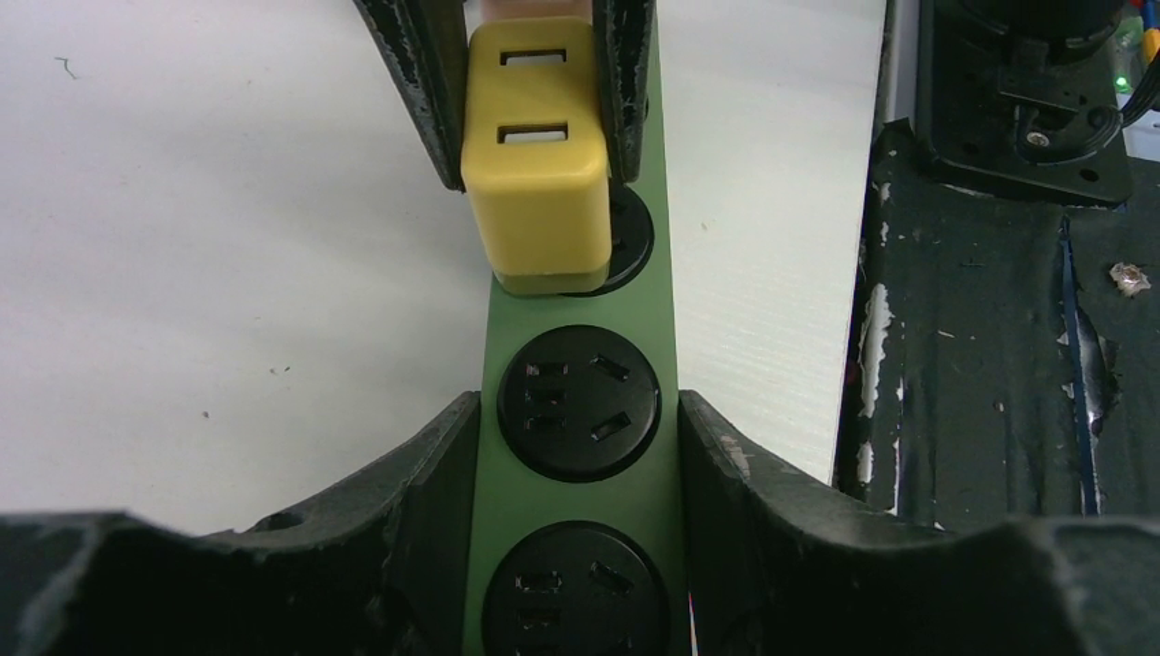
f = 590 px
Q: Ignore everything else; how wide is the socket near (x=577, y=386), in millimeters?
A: approximately 36 millimeters
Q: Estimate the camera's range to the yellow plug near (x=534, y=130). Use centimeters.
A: approximately 10.3 centimeters
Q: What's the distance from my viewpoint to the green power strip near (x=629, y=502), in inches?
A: approximately 4.9 inches
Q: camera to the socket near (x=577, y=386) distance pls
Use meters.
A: approximately 0.133 meters
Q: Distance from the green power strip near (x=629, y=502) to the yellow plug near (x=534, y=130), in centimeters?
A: approximately 7.6 centimeters
